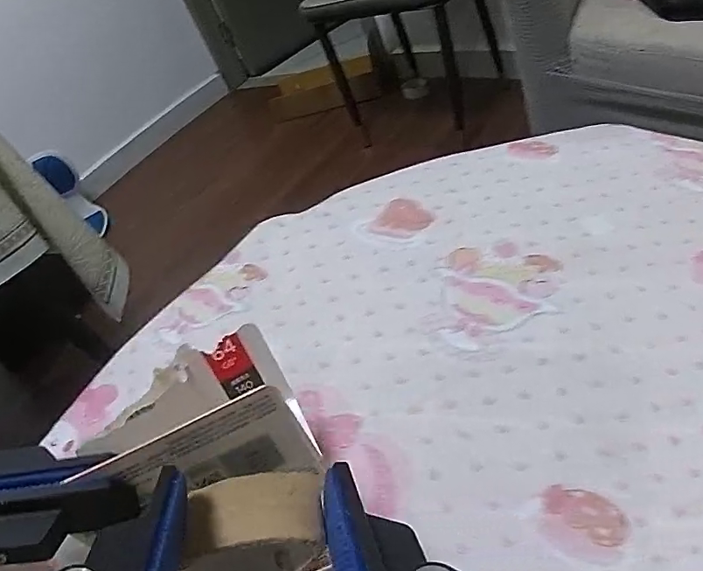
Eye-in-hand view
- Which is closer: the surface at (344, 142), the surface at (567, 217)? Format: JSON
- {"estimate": "surface at (567, 217)"}
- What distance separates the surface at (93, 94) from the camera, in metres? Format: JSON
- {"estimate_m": 1.80}
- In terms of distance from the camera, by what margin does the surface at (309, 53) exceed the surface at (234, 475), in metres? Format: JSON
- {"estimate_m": 2.22}
